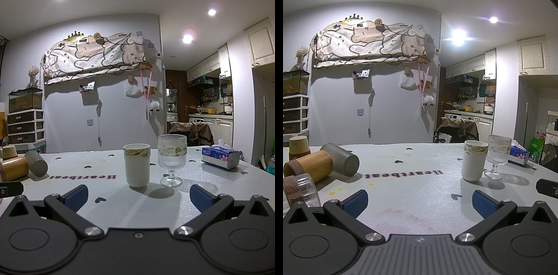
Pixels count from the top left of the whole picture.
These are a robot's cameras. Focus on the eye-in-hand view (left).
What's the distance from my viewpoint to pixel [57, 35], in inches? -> 46.7 in
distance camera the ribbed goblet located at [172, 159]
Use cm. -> 35.3 cm
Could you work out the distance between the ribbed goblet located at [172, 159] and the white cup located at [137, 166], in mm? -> 82 mm
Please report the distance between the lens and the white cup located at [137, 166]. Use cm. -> 35.6 cm
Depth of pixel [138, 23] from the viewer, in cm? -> 124.0 cm
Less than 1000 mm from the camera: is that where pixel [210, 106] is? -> no
